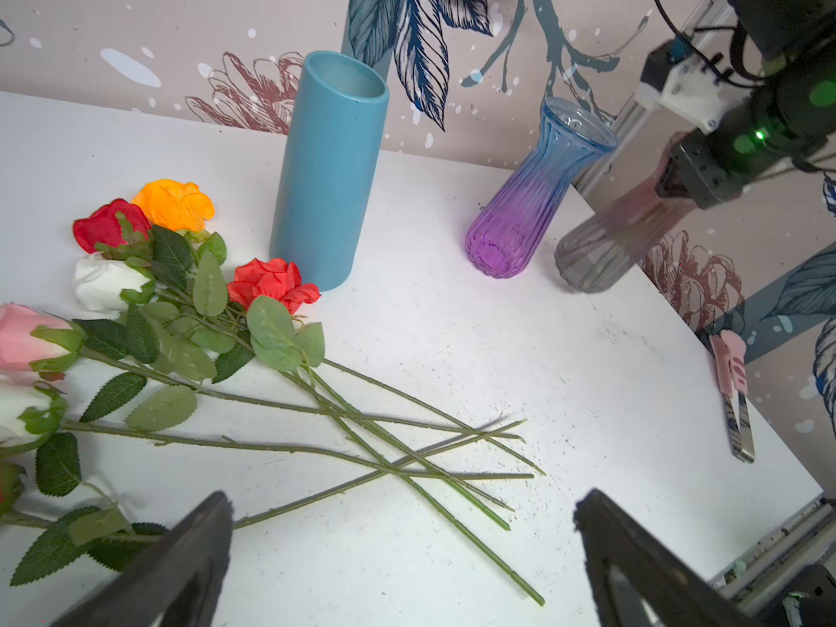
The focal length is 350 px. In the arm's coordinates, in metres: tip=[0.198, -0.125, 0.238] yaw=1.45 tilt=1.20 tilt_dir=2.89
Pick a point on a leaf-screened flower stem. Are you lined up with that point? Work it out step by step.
Leaf-screened flower stem: pixel (87, 353)
Going straight down, the gripper lands at: (296, 589)
Error right in the image ~ -0.194 m
Error up in the image ~ 0.138 m
Image right, in the arm's axes = (cos(yaw), sin(yaw)) = (cos(1.45), sin(1.45)) = (0.121, 0.993)
Image up, in the arm's axes = (-sin(yaw), cos(yaw)) = (-0.993, 0.121)
Move = error right * image right + error up * image up = -0.194 * (0.121, 0.993) + 0.138 * (-0.993, 0.121) = (-0.161, -0.176) m
Goal = tip + move = (0.198, -0.125) + (-0.161, -0.176) = (0.037, -0.301) m
Length of the move = sqrt((-0.161)**2 + (-0.176)**2) = 0.239 m
Lined up (within 0.02 m)? 0.239 >= 0.02, so no
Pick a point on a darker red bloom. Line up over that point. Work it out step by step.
Darker red bloom: pixel (97, 229)
Going straight down, the gripper lands at: (296, 589)
Error right in the image ~ -0.232 m
Error up in the image ~ 0.245 m
Image right, in the arm's axes = (cos(yaw), sin(yaw)) = (cos(1.45), sin(1.45)) = (0.121, 0.993)
Image up, in the arm's axes = (-sin(yaw), cos(yaw)) = (-0.993, 0.121)
Move = error right * image right + error up * image up = -0.232 * (0.121, 0.993) + 0.245 * (-0.993, 0.121) = (-0.271, -0.201) m
Goal = tip + move = (0.198, -0.125) + (-0.271, -0.201) = (-0.073, -0.326) m
Length of the move = sqrt((-0.271)**2 + (-0.201)**2) = 0.337 m
Already lined up (within 0.02 m)? 0.337 >= 0.02, so no
